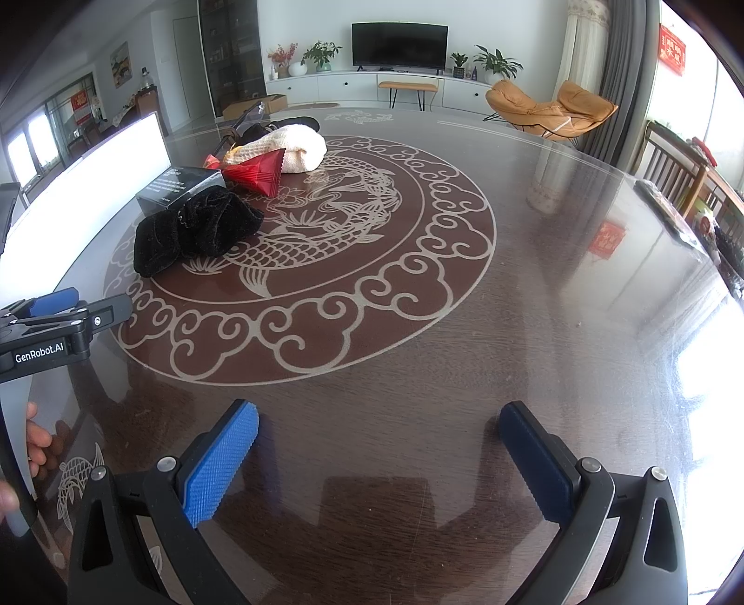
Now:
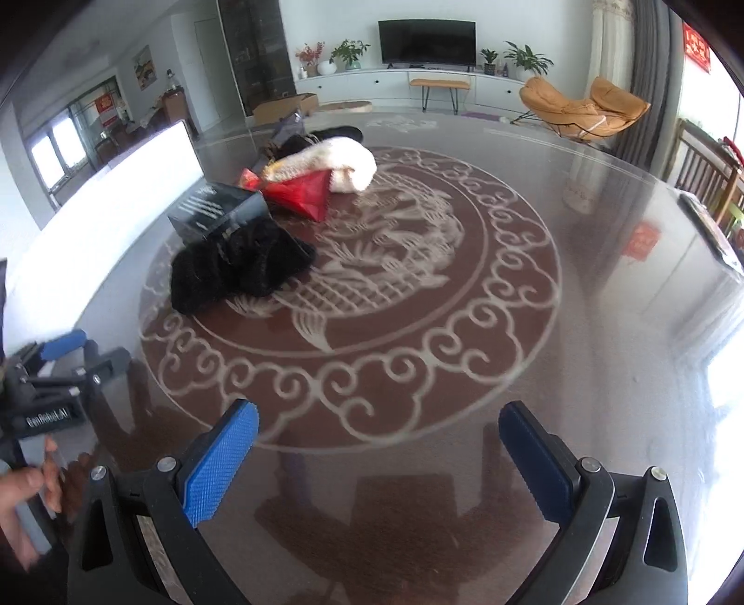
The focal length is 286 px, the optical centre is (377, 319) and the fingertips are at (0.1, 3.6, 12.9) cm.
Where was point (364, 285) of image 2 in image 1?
[305, 244]
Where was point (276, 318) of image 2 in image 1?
[225, 274]
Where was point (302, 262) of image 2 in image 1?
[250, 224]
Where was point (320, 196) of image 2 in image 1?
[272, 173]
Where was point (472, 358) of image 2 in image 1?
[401, 299]
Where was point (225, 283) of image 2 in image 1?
[182, 247]
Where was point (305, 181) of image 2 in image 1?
[260, 160]
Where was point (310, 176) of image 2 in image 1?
[264, 156]
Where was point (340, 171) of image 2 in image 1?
[293, 152]
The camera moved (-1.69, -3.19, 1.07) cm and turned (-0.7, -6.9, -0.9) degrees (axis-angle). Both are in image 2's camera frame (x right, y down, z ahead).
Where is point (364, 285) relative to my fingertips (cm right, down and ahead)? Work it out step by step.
Match in image 1: (305, 244)
Lens distortion: too large to triangulate
Depth ~ 17.3 cm
Right of the camera = (x - centre x) * depth / focal length = (364 - 377) * 17.3 / 286 = -0.8 cm
Down from the camera = (y - centre y) * depth / focal length = (285 - 319) * 17.3 / 286 = -2.1 cm
Offset = (right, down, depth) - fingertips = (-0.8, -2.1, 17.3) - (0.1, 3.6, 12.9) = (-0.9, -5.7, 4.4) cm
Between the fingers? no
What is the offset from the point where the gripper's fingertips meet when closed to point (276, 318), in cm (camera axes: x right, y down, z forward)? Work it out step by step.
Match in image 1: (225, 274)
Lens distortion: too large to triangulate
Depth ~ 16.5 cm
Right of the camera ~ -6.0 cm
Down from the camera ~ 0.0 cm
Offset = (right, down, depth) - fingertips = (-6.0, 0.0, 16.5) - (0.1, 3.6, 12.9) = (-6.1, -3.6, 3.6) cm
Between the fingers? no
